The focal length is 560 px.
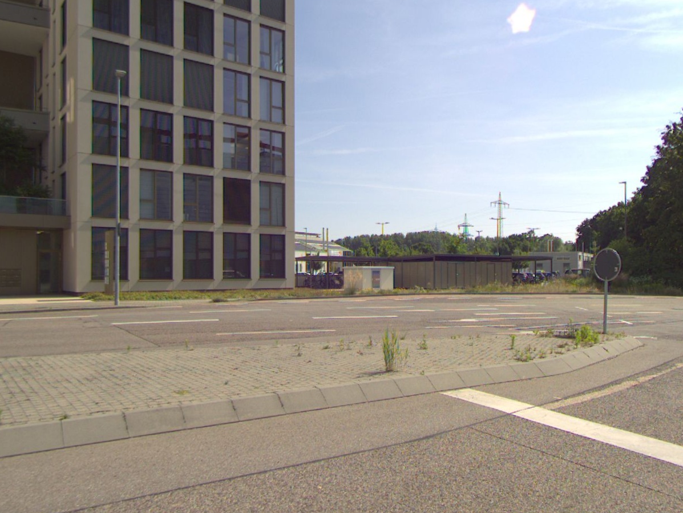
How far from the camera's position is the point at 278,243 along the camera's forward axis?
3987 centimetres

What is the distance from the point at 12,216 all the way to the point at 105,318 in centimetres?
2090

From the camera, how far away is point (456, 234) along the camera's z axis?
6968 cm

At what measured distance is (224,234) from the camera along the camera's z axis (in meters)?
37.7

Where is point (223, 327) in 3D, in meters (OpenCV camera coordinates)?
(-2.72, 1.58, 12.91)

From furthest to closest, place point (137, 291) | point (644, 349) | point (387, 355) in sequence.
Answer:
point (137, 291)
point (644, 349)
point (387, 355)

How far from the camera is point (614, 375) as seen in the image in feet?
23.4

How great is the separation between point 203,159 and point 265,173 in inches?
174

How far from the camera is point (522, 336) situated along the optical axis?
914 cm

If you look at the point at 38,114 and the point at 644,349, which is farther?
the point at 38,114

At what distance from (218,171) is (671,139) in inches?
1415

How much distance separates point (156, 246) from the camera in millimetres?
34821

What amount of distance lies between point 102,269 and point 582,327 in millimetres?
28959

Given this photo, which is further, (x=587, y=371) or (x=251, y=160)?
(x=251, y=160)

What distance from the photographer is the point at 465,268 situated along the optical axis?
47106 millimetres

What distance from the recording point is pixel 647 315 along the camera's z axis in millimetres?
17038

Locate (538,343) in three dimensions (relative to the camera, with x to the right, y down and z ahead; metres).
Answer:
(3.09, 1.30, 8.79)

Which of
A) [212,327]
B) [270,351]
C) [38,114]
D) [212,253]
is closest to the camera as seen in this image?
[270,351]

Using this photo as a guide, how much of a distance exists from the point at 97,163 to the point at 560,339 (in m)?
30.2

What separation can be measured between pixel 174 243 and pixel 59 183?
8.79 metres

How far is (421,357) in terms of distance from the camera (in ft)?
23.9

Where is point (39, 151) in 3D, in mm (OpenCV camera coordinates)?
(-22362, -7426, 41681)

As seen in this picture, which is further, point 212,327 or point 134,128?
point 134,128
